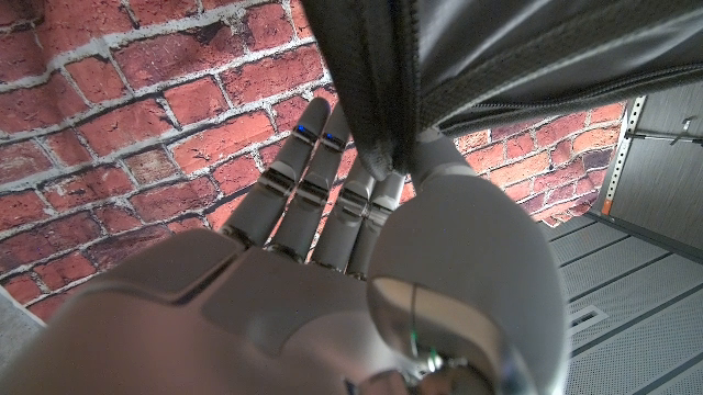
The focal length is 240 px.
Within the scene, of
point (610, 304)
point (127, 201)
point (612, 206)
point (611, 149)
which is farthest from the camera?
point (612, 206)

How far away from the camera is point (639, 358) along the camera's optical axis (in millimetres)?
1088

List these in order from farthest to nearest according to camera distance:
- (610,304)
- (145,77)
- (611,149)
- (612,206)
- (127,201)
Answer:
(612,206)
(610,304)
(611,149)
(127,201)
(145,77)

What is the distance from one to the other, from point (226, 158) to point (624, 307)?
1926 millimetres

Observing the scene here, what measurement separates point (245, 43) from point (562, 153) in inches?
34.98

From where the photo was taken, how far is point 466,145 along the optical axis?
0.66 m

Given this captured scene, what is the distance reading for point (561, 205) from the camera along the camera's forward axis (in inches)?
32.37

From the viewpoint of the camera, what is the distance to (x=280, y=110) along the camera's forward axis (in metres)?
0.49

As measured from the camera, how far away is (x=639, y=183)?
1.57m

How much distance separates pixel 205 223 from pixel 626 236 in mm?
2424

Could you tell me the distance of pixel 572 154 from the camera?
75.4cm

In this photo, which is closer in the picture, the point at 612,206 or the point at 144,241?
the point at 144,241

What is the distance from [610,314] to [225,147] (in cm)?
186.1

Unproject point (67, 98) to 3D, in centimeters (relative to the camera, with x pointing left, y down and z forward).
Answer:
(48.2, -16.7, 40.9)

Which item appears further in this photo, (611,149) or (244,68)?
(611,149)

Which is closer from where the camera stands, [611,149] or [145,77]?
[145,77]

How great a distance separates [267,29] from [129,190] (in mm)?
393

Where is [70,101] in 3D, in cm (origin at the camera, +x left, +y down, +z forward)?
(47.9, -16.3, 41.2)

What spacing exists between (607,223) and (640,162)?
0.42m

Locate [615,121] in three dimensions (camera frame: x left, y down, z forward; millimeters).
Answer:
(-790, -239, 743)

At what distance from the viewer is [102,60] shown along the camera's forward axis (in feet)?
1.24

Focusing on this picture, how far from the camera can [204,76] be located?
42.4cm

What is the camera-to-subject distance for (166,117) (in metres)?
0.42
